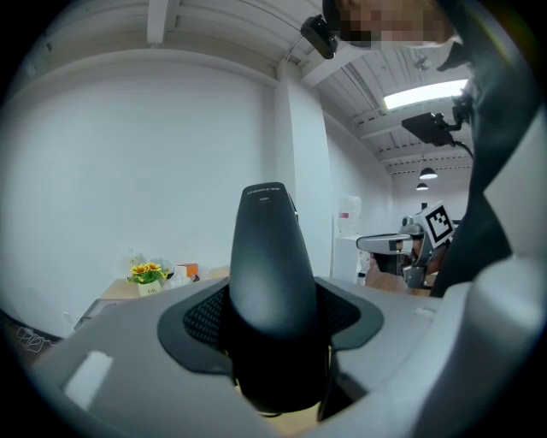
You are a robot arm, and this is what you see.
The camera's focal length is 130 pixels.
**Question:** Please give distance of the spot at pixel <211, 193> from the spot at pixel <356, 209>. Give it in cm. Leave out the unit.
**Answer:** 142.7

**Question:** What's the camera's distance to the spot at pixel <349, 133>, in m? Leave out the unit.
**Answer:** 1.943

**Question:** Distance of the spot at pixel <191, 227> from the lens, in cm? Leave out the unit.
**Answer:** 77.4

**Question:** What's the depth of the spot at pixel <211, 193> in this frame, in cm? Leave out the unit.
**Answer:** 84.3

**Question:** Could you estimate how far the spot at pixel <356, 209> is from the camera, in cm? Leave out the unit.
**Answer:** 129.0

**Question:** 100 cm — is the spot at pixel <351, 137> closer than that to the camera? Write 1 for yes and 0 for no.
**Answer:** 0

